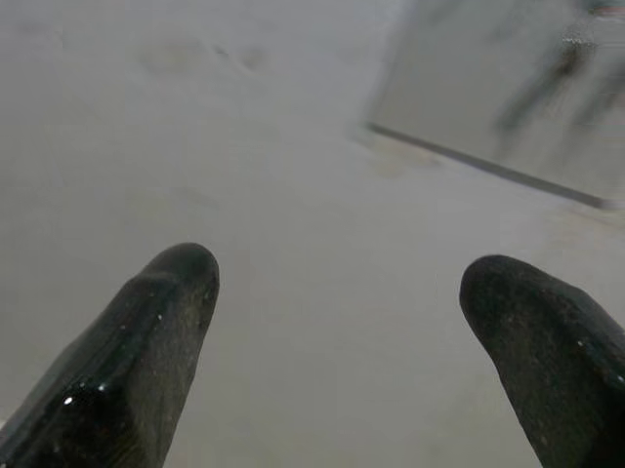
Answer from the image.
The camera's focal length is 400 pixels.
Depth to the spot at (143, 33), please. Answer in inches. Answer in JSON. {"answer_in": 17.6}
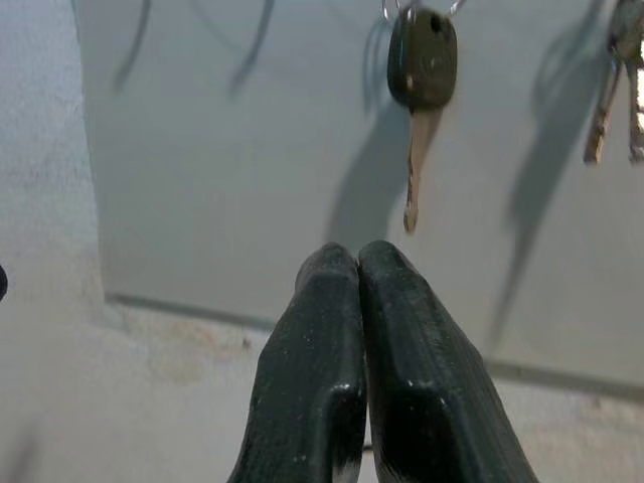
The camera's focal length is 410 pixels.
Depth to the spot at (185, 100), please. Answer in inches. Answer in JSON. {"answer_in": 7.7}
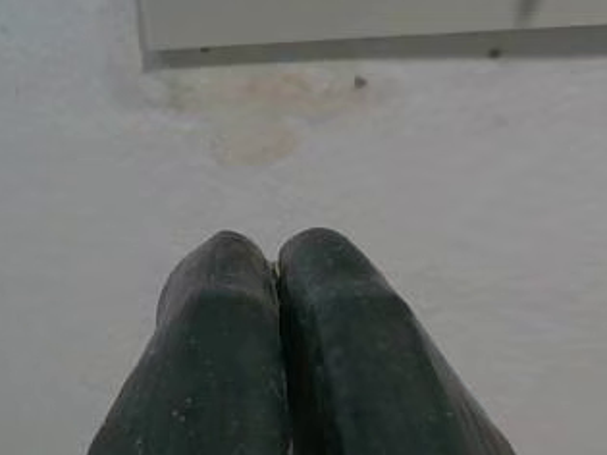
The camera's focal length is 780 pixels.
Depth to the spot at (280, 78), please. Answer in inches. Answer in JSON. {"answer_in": 12.1}
